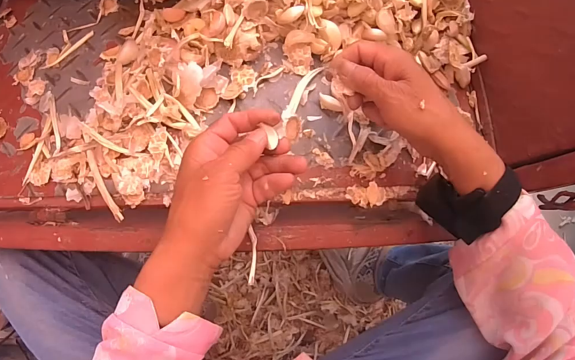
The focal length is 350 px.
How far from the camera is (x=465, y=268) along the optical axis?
266mm

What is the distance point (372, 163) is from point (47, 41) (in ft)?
1.26

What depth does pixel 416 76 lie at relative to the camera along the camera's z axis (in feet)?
0.81

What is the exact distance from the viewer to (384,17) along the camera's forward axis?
1.077 ft

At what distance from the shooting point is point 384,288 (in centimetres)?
58.7

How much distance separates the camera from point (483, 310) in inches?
10.24

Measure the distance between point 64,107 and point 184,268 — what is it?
0.23m

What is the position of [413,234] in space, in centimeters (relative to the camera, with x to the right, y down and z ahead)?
(13.6, 5.5, 35.6)

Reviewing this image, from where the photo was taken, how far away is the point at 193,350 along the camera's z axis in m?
0.23

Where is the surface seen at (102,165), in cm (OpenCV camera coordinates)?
(-16.9, -1.5, 29.4)

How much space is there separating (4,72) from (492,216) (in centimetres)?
51.6

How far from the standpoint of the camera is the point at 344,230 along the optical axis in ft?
1.12

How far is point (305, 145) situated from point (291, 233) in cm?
8.3

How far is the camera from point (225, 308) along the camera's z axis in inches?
25.44

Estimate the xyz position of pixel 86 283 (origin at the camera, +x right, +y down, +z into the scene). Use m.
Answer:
(-0.239, 0.126, 0.365)

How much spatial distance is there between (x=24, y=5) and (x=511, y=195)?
567mm

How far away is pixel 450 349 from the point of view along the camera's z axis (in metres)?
0.29

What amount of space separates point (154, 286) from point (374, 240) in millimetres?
218
